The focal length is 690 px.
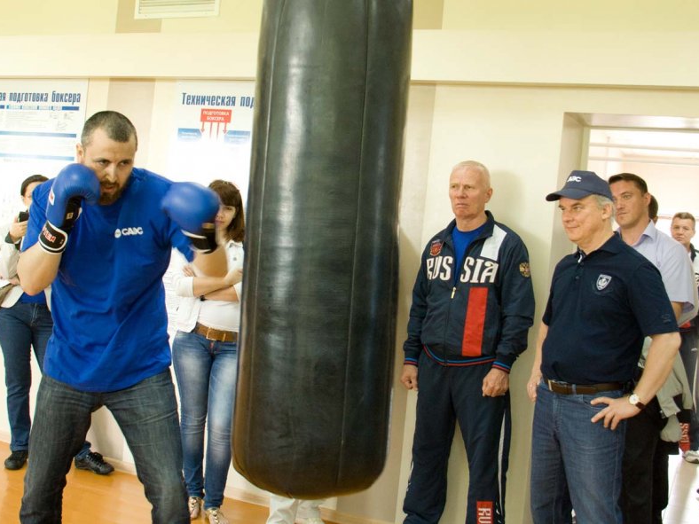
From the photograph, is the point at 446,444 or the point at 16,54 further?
the point at 16,54

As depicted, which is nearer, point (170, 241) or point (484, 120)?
point (170, 241)

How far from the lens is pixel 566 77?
9.50 ft

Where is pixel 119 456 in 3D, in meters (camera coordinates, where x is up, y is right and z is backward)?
(-1.05, -1.25, -3.72)

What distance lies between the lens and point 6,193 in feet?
13.3

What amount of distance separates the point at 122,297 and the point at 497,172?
5.73 ft

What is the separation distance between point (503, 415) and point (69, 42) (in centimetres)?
302

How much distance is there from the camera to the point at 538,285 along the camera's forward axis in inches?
118

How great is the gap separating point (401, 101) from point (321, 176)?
281mm

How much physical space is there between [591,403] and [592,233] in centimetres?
57

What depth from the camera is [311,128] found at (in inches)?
57.2

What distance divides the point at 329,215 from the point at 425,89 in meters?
1.90

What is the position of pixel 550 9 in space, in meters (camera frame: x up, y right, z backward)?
(1.11, 0.88, -3.02)

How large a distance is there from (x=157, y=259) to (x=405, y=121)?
36.3 inches

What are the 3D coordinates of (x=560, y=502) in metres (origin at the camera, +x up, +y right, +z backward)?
(-0.85, 0.74, -2.43)

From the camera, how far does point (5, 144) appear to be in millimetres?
4070

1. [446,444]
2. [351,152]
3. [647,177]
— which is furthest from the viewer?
[647,177]

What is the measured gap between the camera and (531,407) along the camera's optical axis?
2990 millimetres

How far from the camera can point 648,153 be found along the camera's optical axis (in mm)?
7172

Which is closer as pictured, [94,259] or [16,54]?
[94,259]

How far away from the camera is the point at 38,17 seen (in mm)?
4055

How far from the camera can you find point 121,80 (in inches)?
149

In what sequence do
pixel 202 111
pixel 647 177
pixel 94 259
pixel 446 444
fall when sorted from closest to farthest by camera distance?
pixel 94 259, pixel 446 444, pixel 202 111, pixel 647 177
